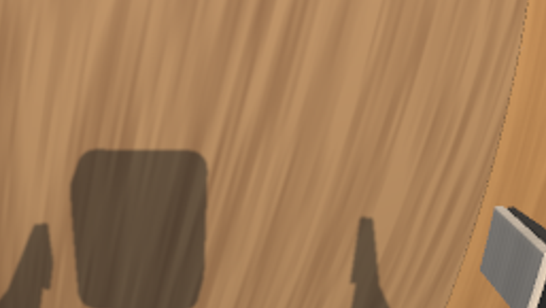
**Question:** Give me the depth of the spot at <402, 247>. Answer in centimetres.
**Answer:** 19.1 centimetres

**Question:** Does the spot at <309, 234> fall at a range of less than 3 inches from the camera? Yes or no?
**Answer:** no

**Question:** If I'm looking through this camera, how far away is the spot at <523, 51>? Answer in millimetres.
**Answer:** 169 millimetres

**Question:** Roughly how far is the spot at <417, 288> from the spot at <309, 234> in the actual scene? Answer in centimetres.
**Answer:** 5.3 centimetres

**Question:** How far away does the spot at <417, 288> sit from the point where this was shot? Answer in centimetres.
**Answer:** 20.0 centimetres

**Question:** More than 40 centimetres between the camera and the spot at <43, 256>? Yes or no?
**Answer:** no

